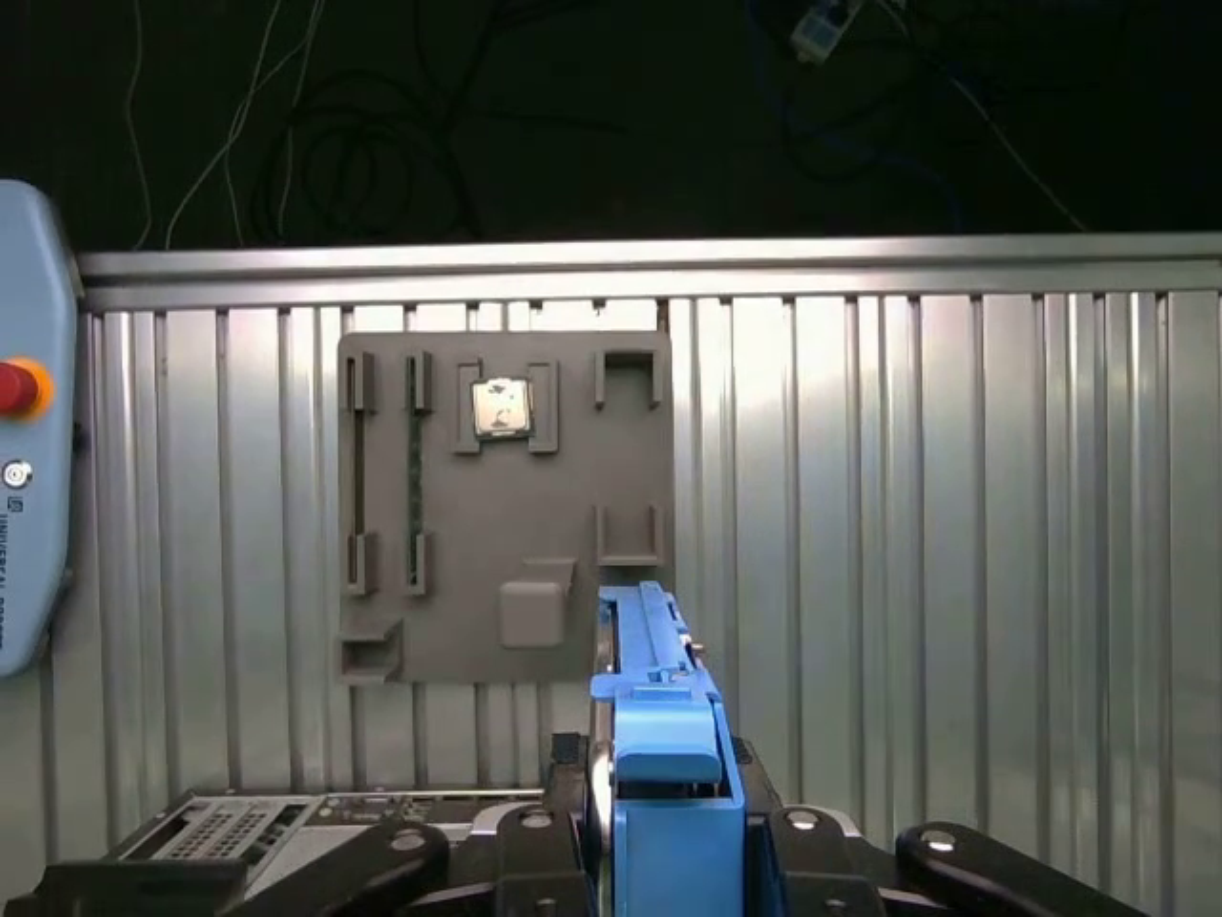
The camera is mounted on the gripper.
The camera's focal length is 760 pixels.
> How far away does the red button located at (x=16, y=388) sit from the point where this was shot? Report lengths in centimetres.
42.2 cm
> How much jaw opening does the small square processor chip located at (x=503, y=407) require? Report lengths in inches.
1.4 in
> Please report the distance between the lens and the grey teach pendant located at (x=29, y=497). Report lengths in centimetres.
43.9 cm
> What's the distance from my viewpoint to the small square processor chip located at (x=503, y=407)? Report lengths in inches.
17.9 in
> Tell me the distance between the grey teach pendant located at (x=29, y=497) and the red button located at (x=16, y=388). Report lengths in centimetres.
6.5 cm
